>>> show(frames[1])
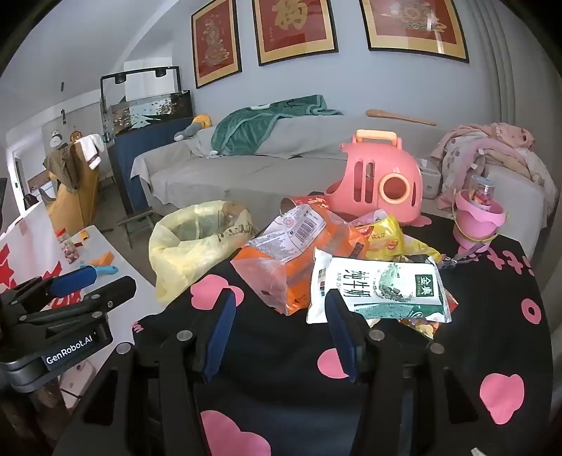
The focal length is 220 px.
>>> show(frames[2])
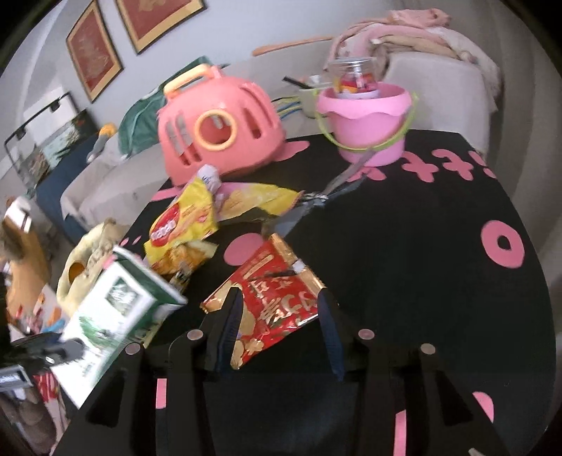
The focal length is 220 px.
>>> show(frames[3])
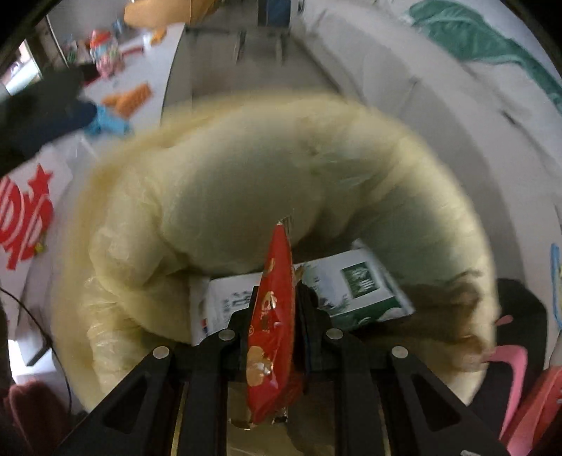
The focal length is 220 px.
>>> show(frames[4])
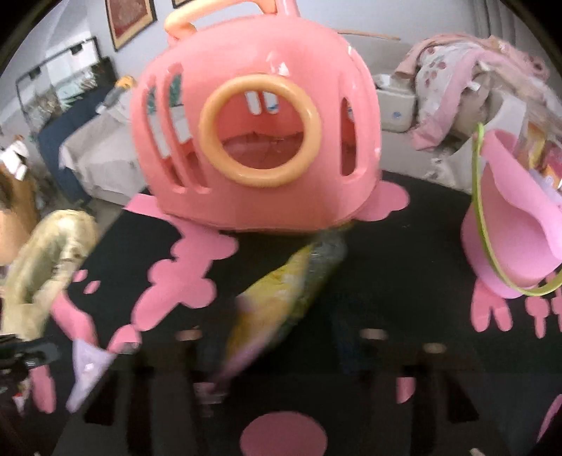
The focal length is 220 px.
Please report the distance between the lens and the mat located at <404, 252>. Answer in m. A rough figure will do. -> ~0.14 m
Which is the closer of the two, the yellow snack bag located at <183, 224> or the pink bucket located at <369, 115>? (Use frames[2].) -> the pink bucket
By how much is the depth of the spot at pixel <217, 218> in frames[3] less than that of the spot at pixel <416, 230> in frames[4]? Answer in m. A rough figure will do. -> 0.05 m
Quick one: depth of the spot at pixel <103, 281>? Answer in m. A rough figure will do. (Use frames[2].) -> ~0.14 m
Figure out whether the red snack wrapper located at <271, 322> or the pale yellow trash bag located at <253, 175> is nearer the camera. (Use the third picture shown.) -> the red snack wrapper
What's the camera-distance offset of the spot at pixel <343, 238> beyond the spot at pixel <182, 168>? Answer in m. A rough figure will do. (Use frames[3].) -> ~0.08 m
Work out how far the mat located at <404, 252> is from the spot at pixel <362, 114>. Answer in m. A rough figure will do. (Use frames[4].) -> ~0.10 m
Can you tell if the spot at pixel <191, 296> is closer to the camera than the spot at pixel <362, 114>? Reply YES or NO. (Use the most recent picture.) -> NO
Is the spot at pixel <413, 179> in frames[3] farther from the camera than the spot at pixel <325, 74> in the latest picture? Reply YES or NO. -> YES
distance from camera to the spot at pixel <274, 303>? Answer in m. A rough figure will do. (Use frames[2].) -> ~0.15 m
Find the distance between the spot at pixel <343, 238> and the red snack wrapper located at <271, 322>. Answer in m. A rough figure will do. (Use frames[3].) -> ~0.11 m
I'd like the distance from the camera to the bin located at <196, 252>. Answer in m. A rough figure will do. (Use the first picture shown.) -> ~0.35 m
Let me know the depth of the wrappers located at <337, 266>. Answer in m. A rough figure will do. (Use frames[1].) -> ~0.22 m
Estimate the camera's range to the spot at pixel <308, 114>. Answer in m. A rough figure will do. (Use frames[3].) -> ~0.09 m
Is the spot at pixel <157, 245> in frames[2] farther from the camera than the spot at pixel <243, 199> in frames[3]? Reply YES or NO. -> YES
